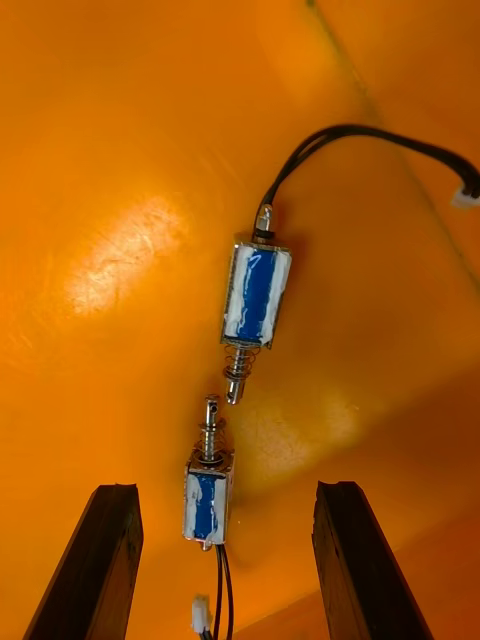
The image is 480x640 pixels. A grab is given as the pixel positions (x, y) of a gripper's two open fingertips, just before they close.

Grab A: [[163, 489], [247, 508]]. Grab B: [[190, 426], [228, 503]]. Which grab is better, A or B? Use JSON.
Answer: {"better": "A", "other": "too_narrow"}

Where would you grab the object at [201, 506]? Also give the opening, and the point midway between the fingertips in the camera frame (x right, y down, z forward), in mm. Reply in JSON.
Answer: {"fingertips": [[156, 467], [262, 477]], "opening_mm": 38, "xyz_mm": [-7, 58, 140]}

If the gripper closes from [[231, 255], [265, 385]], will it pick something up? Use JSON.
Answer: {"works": false, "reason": "finger_hits_object"}

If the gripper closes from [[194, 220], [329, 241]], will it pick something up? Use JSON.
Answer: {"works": true}

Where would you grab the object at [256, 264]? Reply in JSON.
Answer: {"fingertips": [[189, 273], [316, 294]]}

